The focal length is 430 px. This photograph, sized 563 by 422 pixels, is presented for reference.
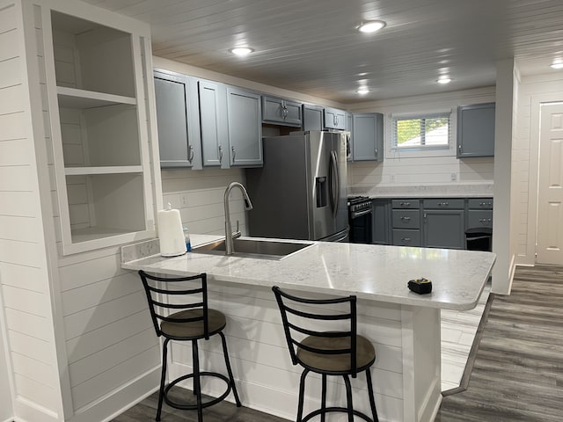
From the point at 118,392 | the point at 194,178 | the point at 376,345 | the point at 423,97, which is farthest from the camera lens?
the point at 423,97

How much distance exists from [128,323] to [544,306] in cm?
372

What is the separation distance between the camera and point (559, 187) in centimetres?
527

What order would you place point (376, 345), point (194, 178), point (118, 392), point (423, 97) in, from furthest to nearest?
point (423, 97) > point (194, 178) > point (118, 392) > point (376, 345)

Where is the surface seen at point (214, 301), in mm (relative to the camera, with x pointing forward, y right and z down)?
(2598, -410, 549)

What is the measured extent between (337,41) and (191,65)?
132 cm

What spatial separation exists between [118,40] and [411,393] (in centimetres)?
254

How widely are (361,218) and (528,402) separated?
132 inches

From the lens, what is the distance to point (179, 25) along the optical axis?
2.69 meters

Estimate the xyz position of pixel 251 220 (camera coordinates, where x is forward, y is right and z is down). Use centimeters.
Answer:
(440, -31, 10)

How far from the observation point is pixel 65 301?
2.24m

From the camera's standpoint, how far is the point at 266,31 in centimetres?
283

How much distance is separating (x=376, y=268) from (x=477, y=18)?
1.83 metres

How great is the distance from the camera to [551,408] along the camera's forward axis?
2.43m

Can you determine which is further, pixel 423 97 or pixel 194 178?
pixel 423 97

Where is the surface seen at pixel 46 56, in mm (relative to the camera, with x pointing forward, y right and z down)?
(2094, -1155, -758)

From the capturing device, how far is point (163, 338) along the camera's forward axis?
112 inches

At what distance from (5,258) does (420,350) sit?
2261 mm

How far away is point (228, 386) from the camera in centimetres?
258

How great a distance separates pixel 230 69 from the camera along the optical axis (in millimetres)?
3891

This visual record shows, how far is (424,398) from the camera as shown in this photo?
7.24 ft

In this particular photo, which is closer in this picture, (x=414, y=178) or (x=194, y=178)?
(x=194, y=178)
